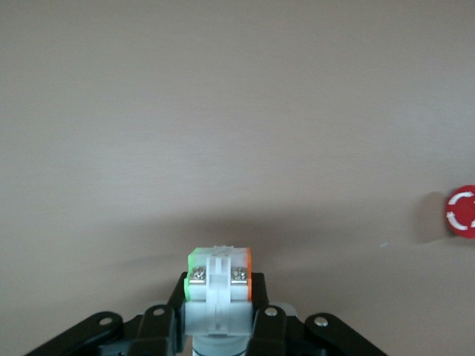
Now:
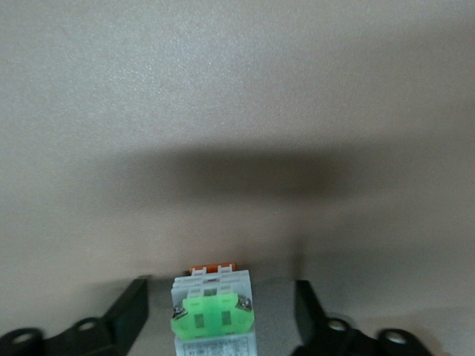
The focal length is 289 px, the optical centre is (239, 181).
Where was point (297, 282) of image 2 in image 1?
on the gripper
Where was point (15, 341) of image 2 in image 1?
on the gripper
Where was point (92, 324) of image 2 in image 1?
on the gripper
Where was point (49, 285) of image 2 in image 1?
out of view
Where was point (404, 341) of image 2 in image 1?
on the gripper
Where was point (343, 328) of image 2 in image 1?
on the gripper
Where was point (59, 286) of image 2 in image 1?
out of view
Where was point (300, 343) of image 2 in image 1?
on the gripper
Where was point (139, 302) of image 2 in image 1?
on the gripper
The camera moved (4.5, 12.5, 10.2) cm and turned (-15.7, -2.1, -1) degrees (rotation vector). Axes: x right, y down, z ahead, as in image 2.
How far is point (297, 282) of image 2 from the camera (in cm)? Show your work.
In image 1: it moves with the camera, so can't triangulate
Estimated depth ≈ 14.7 cm
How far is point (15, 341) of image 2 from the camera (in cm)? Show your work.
In image 1: it moves with the camera, so can't triangulate
Estimated depth ≈ 9.7 cm
